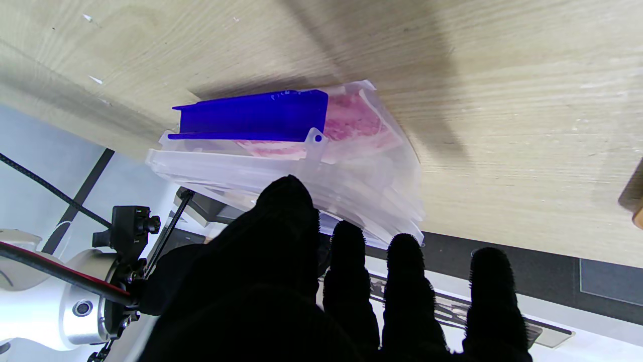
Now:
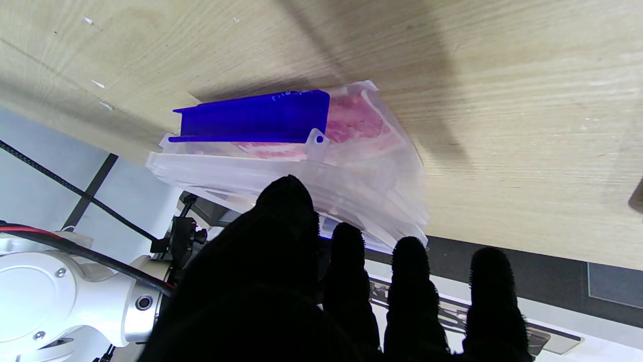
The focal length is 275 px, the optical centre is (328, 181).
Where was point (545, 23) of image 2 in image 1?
[537, 28]
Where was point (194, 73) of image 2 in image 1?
[193, 70]
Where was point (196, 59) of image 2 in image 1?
[195, 56]
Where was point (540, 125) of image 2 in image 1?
[532, 125]
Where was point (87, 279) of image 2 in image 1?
moved
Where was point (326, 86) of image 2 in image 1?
[324, 85]
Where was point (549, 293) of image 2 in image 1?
[542, 288]
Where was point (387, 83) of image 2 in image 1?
[384, 83]
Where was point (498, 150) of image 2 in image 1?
[492, 149]
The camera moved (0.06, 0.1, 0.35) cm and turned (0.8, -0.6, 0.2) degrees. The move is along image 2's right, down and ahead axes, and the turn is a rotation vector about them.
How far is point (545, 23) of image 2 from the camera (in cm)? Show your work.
Same point in image 1: (537, 28)
Lens distortion: small
Corrected for the turn = (537, 28) rotated by (-0.8, 0.6, -0.2) degrees = (539, 31)
Disparity in y = 31 − 23 = 8 px, too small to triangulate
Depth by eye ≈ 9.4 cm
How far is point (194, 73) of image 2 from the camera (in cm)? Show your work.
Same point in image 1: (193, 70)
Lens distortion: small
Corrected for the turn = (193, 70) rotated by (-0.8, 0.6, -0.2) degrees = (197, 75)
Disparity in x = 197 − 194 = 3 px, too small to triangulate
Depth by eye ≈ 19.7 cm
